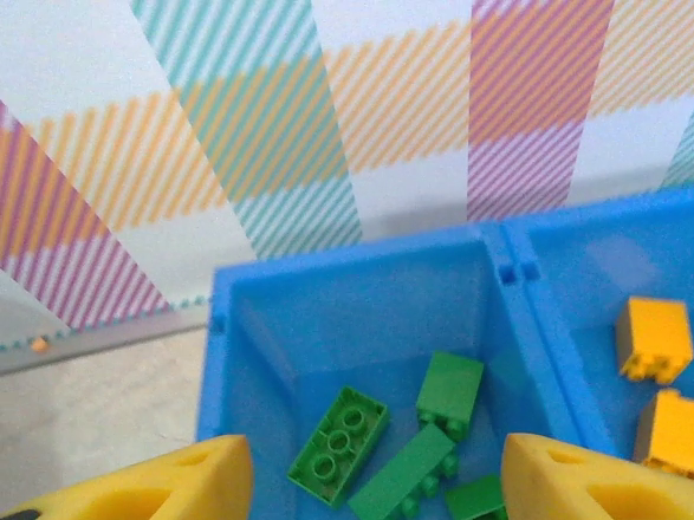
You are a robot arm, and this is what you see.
> Suppose a hand passes sideways just in front of the lens, blocking the yellow brick near (653,330) later than the green lego near (335,454). From which side, right or left, did it enter?
left
> Nudging the yellow brick near (653,330) sideways with fingers on its left side in the camera's view: toward the gripper or away from the gripper?
away from the gripper
> If someone blew on the blue plastic tray near (679,245) from the side facing the middle of the photo, which way would it drift in the image, left or right?
right
> Scanning the photo from its right edge to its left, does the centre come after or before the blue plastic tray near (679,245)?
after
